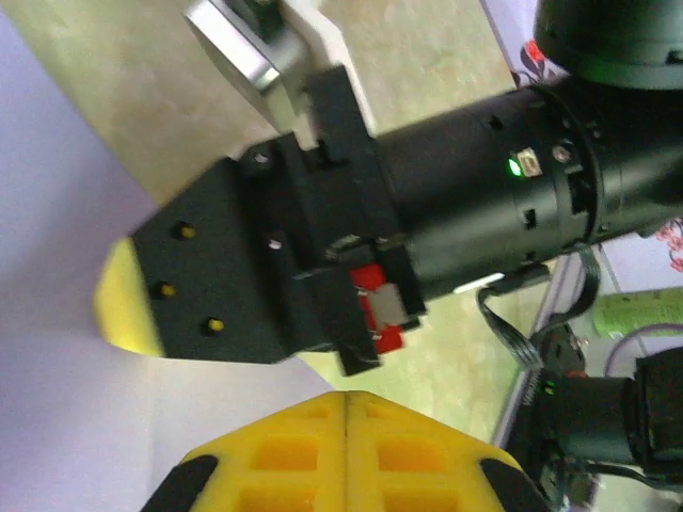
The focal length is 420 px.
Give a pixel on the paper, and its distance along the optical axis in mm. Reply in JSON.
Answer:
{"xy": [64, 405], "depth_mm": 132}

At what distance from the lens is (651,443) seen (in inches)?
10.30

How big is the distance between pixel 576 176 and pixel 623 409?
0.25m

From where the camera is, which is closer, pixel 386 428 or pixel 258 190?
pixel 386 428

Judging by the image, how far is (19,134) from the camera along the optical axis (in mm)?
138

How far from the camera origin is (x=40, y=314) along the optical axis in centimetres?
13.2

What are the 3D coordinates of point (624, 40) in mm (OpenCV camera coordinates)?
(61, -46, 89)

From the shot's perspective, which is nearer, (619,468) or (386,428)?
(386,428)

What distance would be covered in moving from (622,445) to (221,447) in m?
0.32

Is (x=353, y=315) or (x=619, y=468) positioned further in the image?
(x=619, y=468)

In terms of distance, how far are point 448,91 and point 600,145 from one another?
0.883 feet

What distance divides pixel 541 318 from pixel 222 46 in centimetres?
36.5

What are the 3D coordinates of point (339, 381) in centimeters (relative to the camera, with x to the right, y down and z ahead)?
(-0.1, 6.3, 21.0)

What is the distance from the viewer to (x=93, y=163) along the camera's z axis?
151mm

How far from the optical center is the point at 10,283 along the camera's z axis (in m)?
0.13

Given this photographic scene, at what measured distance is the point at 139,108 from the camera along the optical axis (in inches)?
6.59

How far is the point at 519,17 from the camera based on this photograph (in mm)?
475

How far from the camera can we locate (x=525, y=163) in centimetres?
11.1
